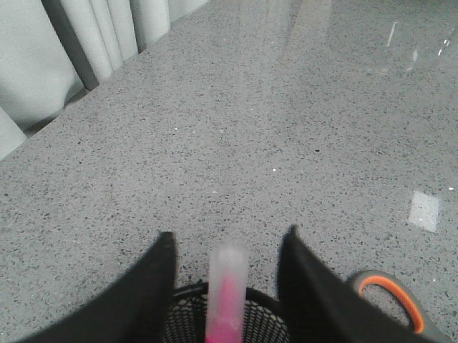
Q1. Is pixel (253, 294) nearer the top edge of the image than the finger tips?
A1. No.

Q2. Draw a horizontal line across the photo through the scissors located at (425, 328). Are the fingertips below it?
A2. No.

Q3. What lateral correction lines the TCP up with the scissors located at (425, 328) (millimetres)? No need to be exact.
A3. 127 mm to the right.

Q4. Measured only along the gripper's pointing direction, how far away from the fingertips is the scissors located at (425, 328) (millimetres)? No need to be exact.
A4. 76 mm.

